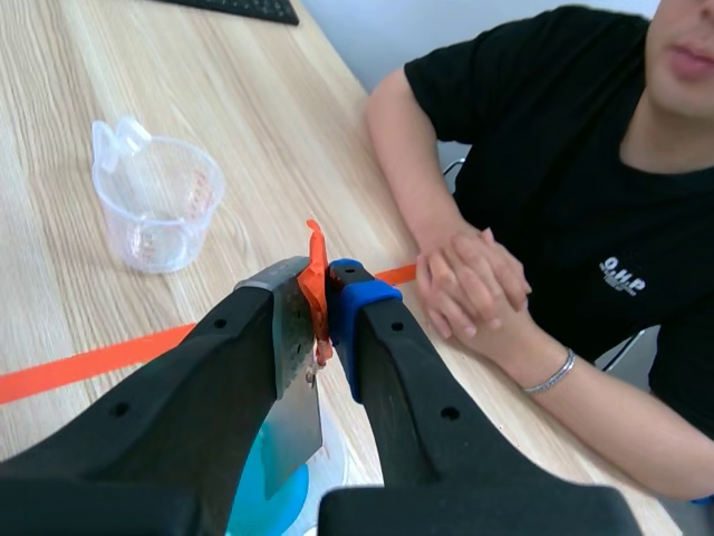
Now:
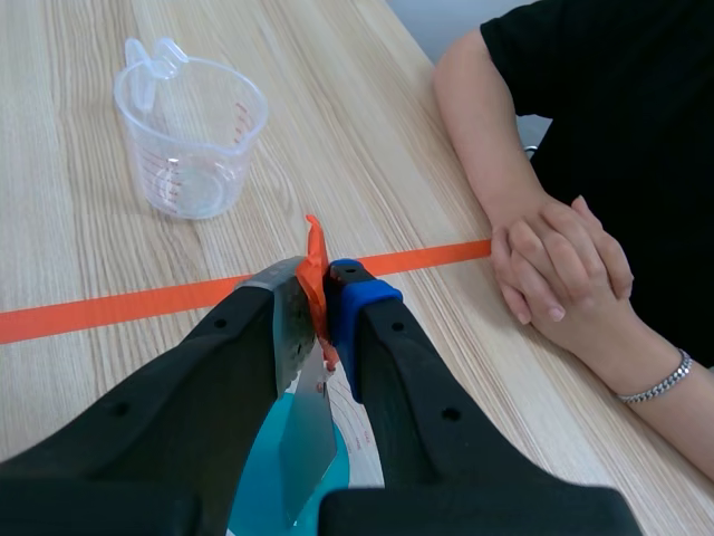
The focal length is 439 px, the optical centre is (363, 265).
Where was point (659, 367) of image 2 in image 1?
[552, 364]
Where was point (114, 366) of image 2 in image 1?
hidden
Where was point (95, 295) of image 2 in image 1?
[85, 349]
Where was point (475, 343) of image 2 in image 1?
hidden
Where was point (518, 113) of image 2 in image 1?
[440, 140]
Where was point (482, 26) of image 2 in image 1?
[406, 66]
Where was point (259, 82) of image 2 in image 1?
[208, 129]
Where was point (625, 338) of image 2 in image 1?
[525, 344]
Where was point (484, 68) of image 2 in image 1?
[410, 107]
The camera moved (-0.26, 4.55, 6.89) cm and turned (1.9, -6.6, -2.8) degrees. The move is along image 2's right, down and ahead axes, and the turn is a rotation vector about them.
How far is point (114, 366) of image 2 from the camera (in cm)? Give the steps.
In image 1: hidden, so can't triangulate
Depth: about 25.5 cm
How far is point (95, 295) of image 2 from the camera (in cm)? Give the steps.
In image 1: (85, 349)
Lens distortion: small
Without the rotation = (85, 349) rotated by (-1.9, 6.6, 2.8) degrees = (146, 347)
Disparity in y = 347 - 295 = 52 px
Pixels from centre = 347 - 265 = 82 px
Depth = (focal length * move down - pixels from centre * move ahead) / disparity = (439 * 4.55 - 82 * 6.89) / 52 = (1997.45 - 564.98) / 52 = 1432.47 / 52 = 27.5 cm
